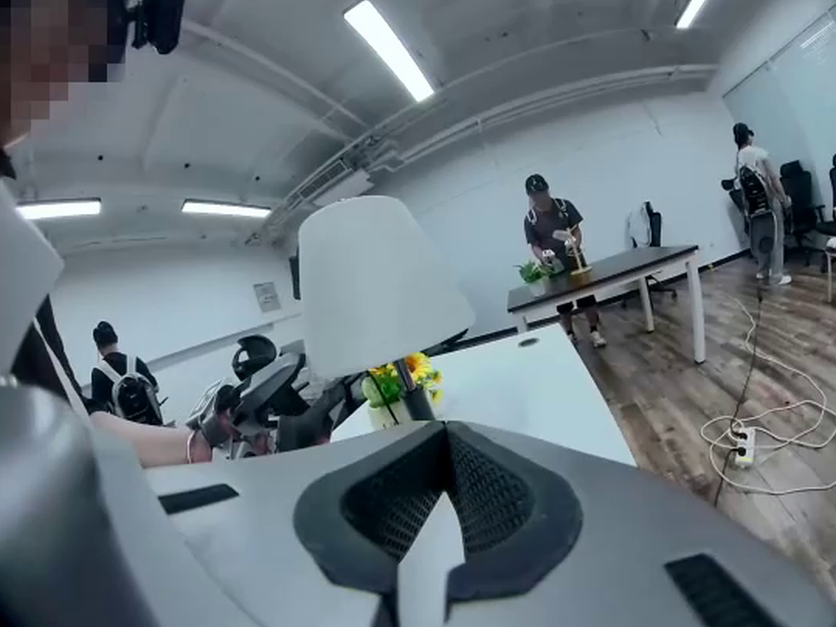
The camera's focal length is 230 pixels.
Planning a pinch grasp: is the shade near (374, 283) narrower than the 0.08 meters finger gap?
no
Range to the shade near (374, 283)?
approx. 0.218 meters
